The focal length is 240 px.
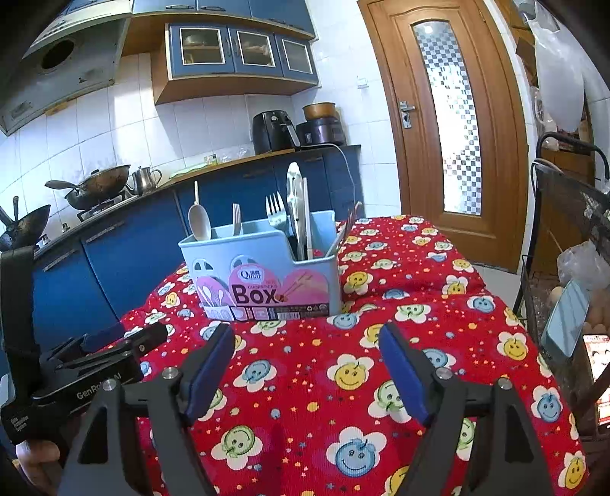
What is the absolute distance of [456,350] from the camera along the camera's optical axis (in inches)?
6.66

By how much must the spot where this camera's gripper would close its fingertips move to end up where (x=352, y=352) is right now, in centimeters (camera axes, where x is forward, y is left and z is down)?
(7.3, -4.2, 4.4)

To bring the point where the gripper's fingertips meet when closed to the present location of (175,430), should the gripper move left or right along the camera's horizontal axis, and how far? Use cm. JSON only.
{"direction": "left", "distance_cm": 3.8}

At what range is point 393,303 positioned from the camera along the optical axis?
0.858 feet

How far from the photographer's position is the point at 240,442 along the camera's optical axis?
0.443 feet

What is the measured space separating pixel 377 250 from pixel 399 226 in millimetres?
126

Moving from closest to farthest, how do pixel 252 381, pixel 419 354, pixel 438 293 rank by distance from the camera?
1. pixel 419 354
2. pixel 252 381
3. pixel 438 293

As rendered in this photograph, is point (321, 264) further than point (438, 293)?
No

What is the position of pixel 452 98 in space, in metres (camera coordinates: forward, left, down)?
(0.890, -0.851, -0.965)

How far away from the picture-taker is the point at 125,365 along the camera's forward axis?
9.9 cm

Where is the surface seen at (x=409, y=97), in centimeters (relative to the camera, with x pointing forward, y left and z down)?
(105.4, -63.5, -102.3)

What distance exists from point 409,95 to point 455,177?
58.2 centimetres

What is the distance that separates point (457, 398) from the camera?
5.7 cm

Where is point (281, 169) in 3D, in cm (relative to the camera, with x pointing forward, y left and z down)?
(103.7, 11.4, -44.7)

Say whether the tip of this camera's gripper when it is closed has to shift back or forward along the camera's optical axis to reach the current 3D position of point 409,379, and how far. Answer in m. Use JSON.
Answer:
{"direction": "back", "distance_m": 0.053}

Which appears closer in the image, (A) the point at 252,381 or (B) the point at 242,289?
(A) the point at 252,381

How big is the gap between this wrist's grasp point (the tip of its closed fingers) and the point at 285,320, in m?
0.14

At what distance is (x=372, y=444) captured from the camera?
0.12 m

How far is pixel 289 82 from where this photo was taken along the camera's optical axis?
1.22 m

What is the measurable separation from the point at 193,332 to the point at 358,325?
0.21 metres

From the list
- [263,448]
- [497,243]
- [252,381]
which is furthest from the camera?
[497,243]

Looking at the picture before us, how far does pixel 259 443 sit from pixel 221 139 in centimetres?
153.3

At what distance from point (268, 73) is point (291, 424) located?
1558 millimetres

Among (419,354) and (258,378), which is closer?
(419,354)

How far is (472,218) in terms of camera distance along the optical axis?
1159mm

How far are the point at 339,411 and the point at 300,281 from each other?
139 mm

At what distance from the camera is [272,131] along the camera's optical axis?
116.4 centimetres
